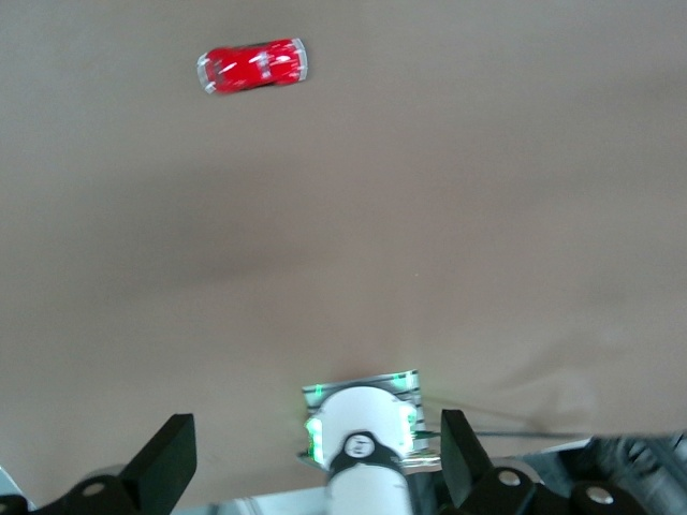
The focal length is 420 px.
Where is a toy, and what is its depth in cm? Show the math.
Pixel: (275, 63)
Opposite edges: (198, 74), (306, 57)
Span in the image = sqrt((306 - 198)^2 + (74 - 57)^2) = 109 px
True span ≈ 12.7 cm
Depth = focal length * true span / span in the image = 420 * 12.7 / 109 = 48.9 cm
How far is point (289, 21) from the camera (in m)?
0.457
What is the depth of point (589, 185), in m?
0.558
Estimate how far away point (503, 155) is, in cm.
53.4
